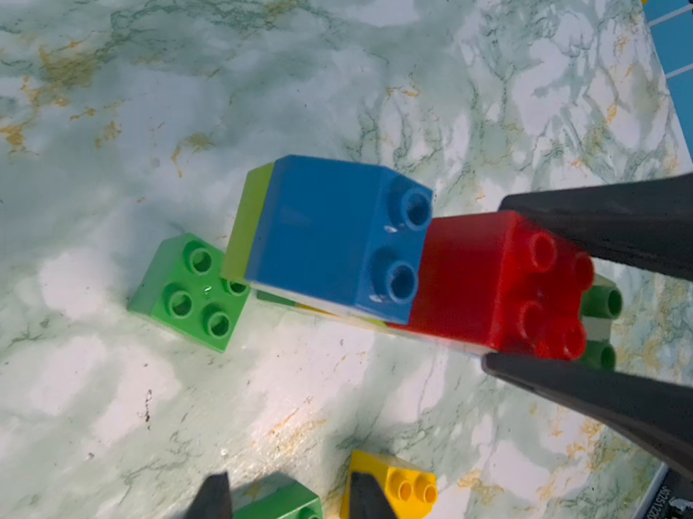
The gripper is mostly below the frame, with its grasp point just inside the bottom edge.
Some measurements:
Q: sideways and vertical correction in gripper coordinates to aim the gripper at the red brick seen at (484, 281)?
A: 5.0 cm right; 2.5 cm up
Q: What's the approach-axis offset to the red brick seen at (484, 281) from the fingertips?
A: Approx. 3.7 cm
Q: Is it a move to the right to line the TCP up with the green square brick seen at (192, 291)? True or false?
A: False
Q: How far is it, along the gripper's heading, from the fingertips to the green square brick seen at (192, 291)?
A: Approx. 8.3 cm
